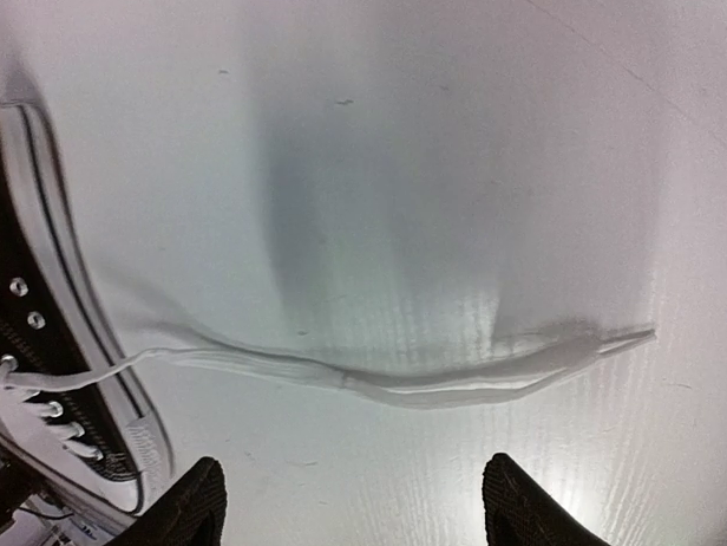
| the spot at 246,359 depth | 155 millimeters |
| sensor-to-spot at 454,473 distance | 149 millimeters |
| deeper object, the spot at 551,30 vs the spot at 172,403 | the spot at 172,403 |
| depth at the spot at 405,437 | 148 millimeters |
| the spot at 551,30 to the spot at 246,359 dist | 152 millimeters |
| the spot at 373,103 distance from lens | 101 millimeters |
| measured distance the spot at 373,103 to the spot at 405,437 | 118 millimeters |
